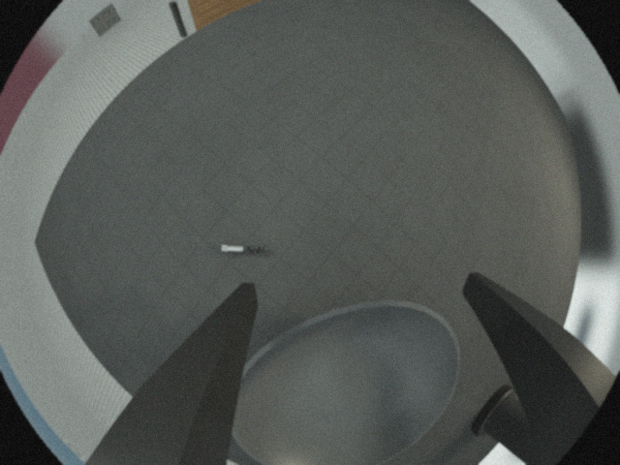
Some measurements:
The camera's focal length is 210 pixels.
[request] Measure the straight-line distance from the bowl seen at (x=348, y=386) to the bolt seen at (x=241, y=248). I need it in centimetres. No need to be exact.
[reply] 12 centimetres
[request] How far off is the bolt seen at (x=241, y=248) from whoever took this picture? I need it in centimetres. No need to be exact.
[reply] 12 centimetres
[request] Where along the depth axis is the bowl seen at (x=348, y=386), counting from the camera? I need it in centimetres. No need to be exact.
[reply] 12 centimetres
[request] Is the spot at (x=380, y=13) nearer the camera than the spot at (x=210, y=95), or is it the reverse?
[reply] the spot at (x=210, y=95)
[request] Please estimate how far the spot at (x=76, y=248) lies from the spot at (x=277, y=224). I need it in centimetres. No need to be exact.
[reply] 19 centimetres
[request] If I'm looking through this camera, how far away is the spot at (x=341, y=301)? I need it in centimetres. No need to be exact.
[reply] 13 centimetres
[request] Estimate how far the spot at (x=380, y=13) lies from the spot at (x=210, y=95) in the physical scene. I need it in centimetres. No need to be exact.
[reply] 27 centimetres
